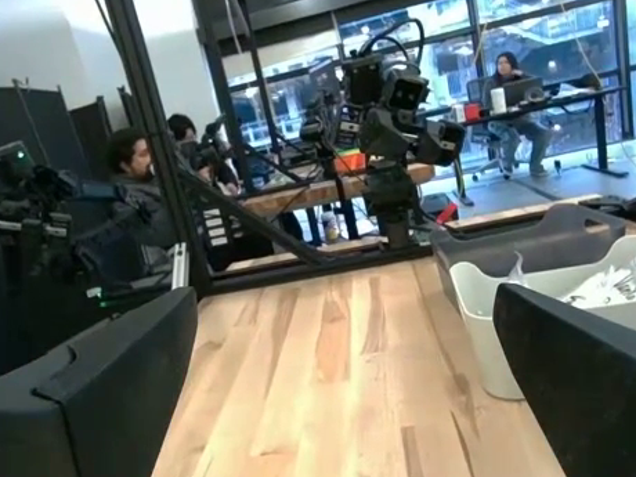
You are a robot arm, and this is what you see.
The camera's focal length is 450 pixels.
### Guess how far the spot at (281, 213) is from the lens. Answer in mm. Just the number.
1837

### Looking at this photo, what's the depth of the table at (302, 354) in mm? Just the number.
536

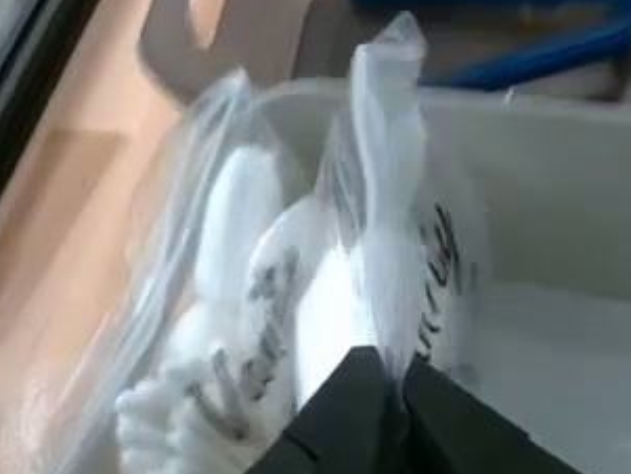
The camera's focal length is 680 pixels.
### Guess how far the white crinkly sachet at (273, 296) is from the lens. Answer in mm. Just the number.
139

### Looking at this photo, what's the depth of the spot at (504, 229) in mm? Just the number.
187

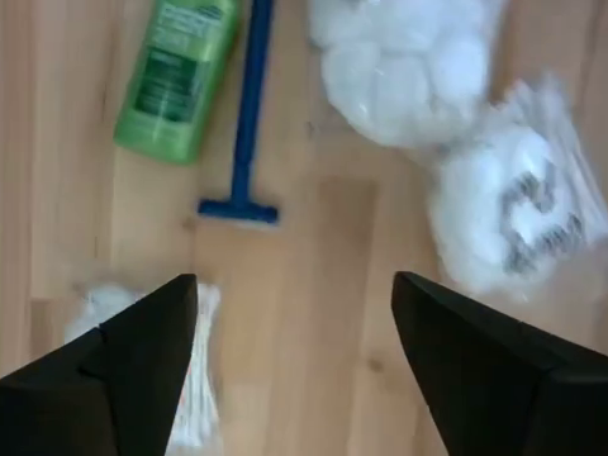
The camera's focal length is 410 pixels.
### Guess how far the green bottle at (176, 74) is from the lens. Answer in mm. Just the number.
175

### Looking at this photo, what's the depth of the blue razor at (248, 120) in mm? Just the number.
196

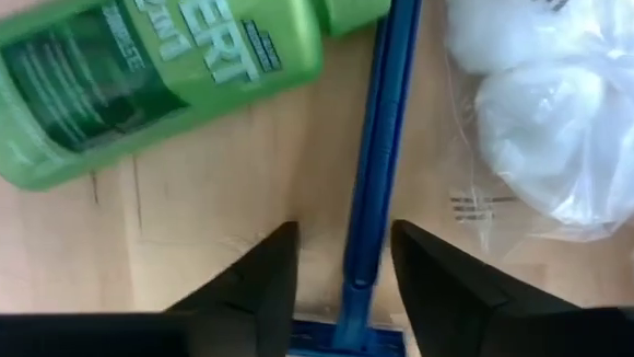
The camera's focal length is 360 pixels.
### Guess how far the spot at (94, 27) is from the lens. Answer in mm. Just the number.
70

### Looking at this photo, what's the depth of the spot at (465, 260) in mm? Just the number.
80

